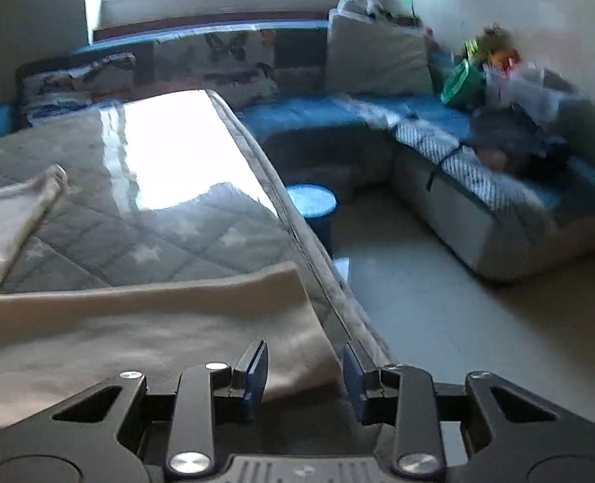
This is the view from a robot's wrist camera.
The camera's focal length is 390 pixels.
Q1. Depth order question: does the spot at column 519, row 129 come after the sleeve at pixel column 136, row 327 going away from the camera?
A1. yep

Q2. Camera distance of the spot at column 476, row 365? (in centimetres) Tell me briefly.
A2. Measured from the camera, the spot at column 476, row 365 is 96.1 cm away.

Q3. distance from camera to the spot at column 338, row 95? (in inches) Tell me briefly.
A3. The spot at column 338, row 95 appears at a camera distance of 73.9 in.

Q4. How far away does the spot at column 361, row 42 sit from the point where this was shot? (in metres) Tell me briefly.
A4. The spot at column 361, row 42 sits 1.883 m from the camera.

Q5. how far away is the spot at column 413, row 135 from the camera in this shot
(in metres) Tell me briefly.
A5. In this image, the depth of the spot at column 413, row 135 is roughly 1.443 m.

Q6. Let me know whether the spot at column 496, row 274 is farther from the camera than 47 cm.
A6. yep

